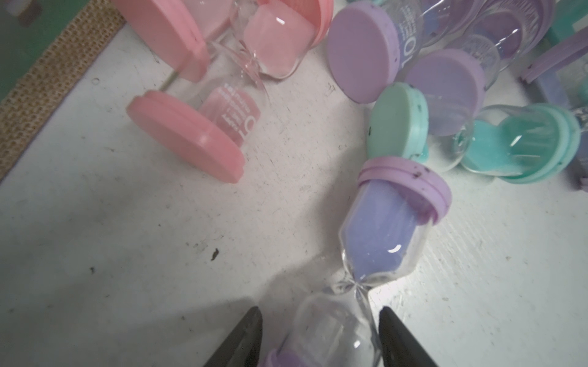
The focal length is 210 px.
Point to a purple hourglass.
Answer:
(378, 235)

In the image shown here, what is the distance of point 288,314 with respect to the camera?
100 millimetres

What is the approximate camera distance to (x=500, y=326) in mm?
123

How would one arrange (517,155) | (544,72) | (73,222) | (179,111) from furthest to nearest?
(544,72), (517,155), (73,222), (179,111)

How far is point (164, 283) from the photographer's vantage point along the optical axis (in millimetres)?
94

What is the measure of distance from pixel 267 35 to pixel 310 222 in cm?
9.6

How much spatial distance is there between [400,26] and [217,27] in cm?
9.2

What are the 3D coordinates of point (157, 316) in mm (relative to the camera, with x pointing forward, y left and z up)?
(91, 66, -52)

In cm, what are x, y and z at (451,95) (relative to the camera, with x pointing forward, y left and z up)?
(10.9, -7.7, 4.8)

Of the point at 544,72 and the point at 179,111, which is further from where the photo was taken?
the point at 544,72

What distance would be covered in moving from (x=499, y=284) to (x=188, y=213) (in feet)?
0.613

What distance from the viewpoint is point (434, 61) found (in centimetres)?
10.7

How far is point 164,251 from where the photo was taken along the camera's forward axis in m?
0.097

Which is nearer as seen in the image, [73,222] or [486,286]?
[73,222]

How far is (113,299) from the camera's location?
9.0 cm

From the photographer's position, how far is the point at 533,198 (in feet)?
0.482

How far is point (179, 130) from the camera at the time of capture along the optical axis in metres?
0.071

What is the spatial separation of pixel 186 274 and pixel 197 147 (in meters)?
0.059
